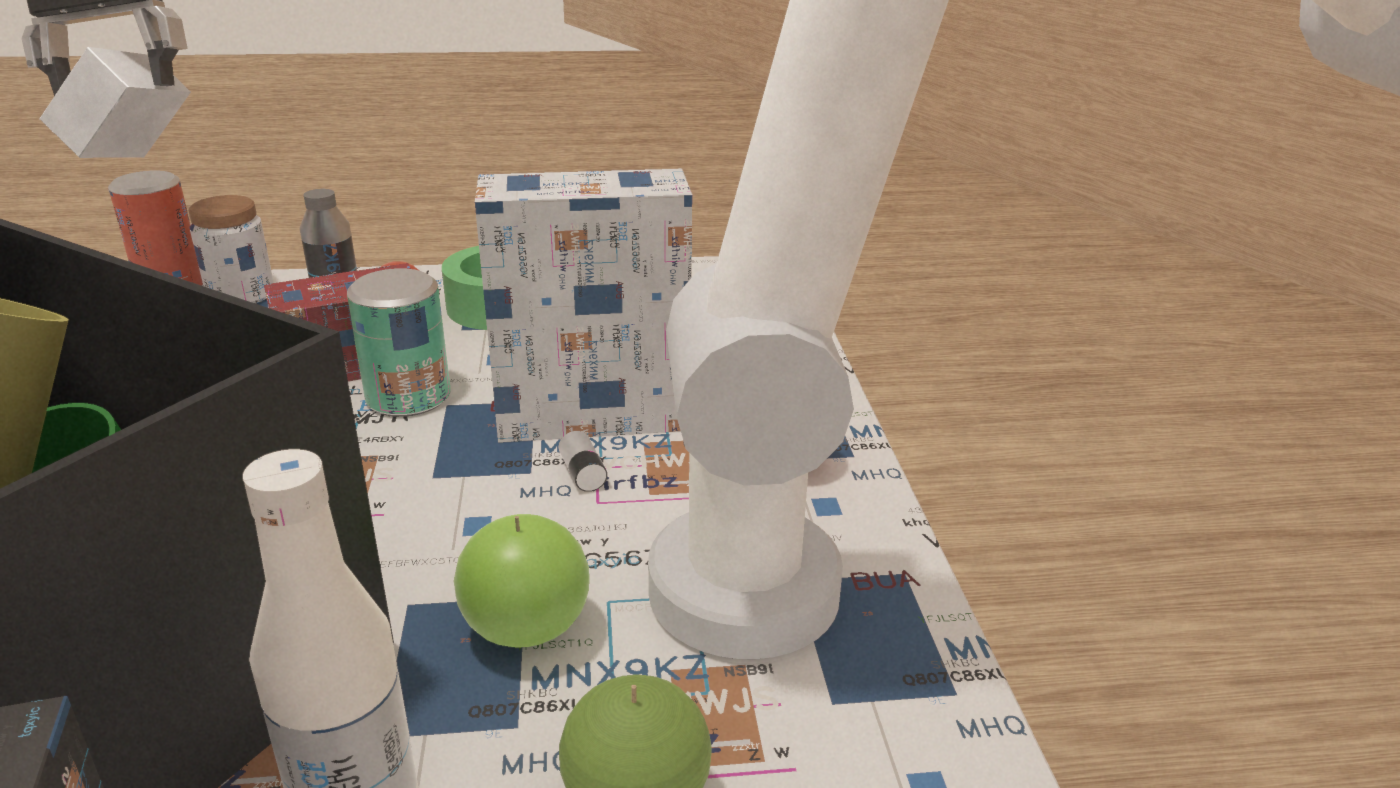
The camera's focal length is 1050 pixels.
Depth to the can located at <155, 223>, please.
It's roughly 105.7 centimetres from the lens.
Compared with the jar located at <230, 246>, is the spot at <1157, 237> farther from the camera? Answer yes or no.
yes
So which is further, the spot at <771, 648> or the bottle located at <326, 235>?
The bottle located at <326, 235> is deeper.
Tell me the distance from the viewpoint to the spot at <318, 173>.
That's 336.4 centimetres.
